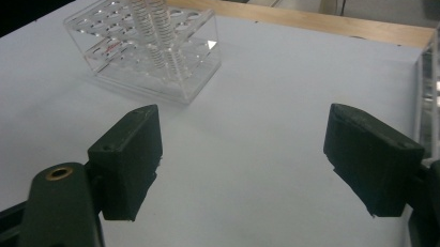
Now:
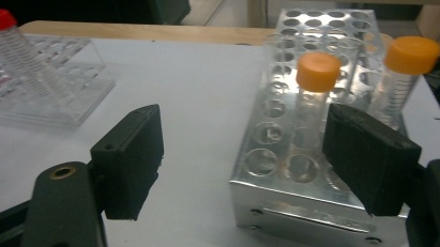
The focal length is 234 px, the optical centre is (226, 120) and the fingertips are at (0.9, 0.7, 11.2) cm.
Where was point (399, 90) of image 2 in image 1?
out of view
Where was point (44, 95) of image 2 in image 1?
[159, 67]
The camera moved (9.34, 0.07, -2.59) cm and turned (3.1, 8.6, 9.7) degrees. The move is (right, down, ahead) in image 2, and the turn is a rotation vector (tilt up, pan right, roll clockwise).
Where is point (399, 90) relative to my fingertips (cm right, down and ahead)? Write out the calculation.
In image 1: out of view, so can't triangulate
Depth: about 12.6 cm
Right of the camera = (x - centre x) * depth / focal length = (399 - 226) * 12.6 / 234 = 9.3 cm
Down from the camera = (y - centre y) * depth / focal length = (90 - 120) * 12.6 / 234 = -1.6 cm
Offset = (right, down, depth) - fingertips = (9.3, -1.6, 12.6) - (0.9, 0.7, 11.2) = (8.4, -2.3, 1.4) cm
Between the fingers? no
